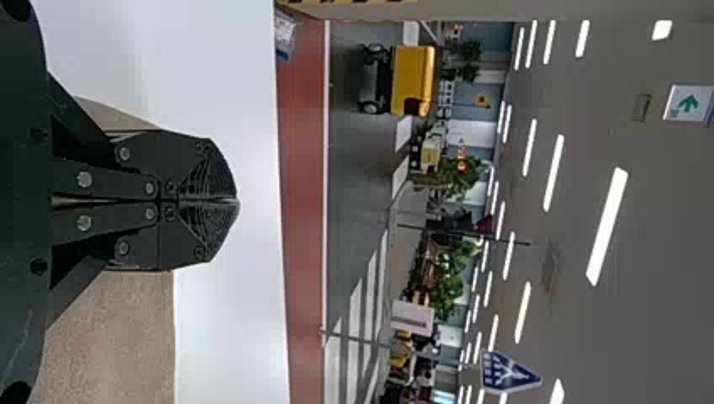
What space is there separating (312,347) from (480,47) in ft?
42.49

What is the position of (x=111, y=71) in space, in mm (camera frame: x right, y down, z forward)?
(-212, -112, 313)

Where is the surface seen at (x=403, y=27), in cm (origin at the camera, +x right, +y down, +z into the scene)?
(75.8, -284.8, 598.3)

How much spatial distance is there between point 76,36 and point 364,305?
5538 mm

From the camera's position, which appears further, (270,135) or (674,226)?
(674,226)

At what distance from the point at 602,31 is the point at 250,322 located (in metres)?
5.70

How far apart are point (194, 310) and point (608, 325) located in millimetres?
4114

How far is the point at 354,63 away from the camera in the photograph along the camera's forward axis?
3.72 meters

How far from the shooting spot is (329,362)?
13.425 ft

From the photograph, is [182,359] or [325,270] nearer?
[182,359]

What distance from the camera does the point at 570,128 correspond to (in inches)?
214.23

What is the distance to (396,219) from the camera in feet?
24.02

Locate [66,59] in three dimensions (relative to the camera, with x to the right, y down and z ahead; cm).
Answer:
(-22.4, -10.9, 27.8)

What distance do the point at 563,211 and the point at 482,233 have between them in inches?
58.02

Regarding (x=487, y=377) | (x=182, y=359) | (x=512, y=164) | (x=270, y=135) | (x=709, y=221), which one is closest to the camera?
(x=182, y=359)

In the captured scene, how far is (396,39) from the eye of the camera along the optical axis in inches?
221.36

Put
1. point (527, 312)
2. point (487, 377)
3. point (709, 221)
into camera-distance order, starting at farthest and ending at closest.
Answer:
point (527, 312) > point (487, 377) > point (709, 221)

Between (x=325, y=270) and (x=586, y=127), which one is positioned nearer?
(x=325, y=270)

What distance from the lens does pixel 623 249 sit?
3.34 m

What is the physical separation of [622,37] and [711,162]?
2.30m

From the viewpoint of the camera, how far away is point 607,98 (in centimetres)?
415.9

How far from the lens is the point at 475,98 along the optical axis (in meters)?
14.59

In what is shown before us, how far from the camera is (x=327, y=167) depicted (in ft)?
10.87
